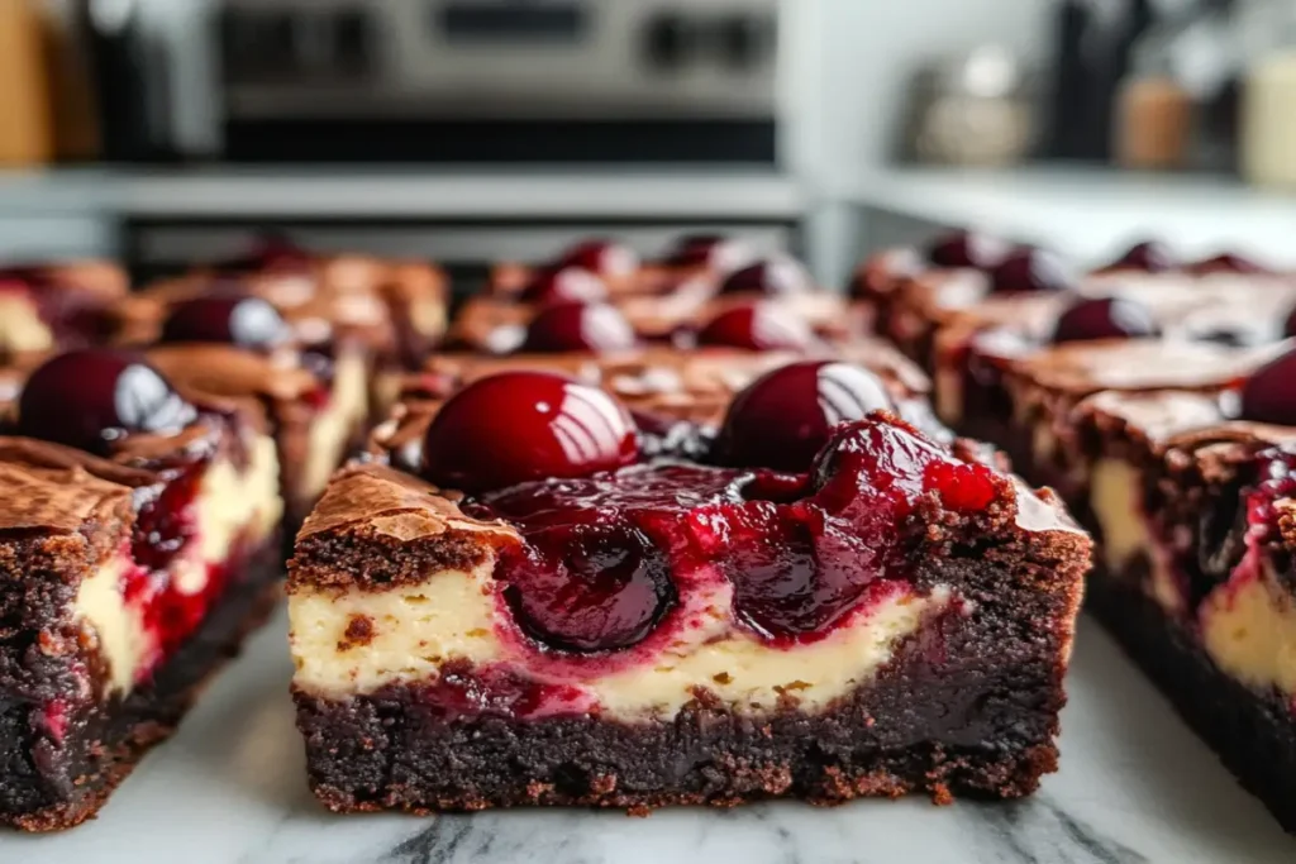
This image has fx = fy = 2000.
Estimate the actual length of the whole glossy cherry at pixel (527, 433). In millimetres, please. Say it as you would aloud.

Twenty millimetres

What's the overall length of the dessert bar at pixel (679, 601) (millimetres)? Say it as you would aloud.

Seventy-two millimetres

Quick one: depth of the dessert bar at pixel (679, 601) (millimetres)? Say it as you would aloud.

One hundred eighty millimetres

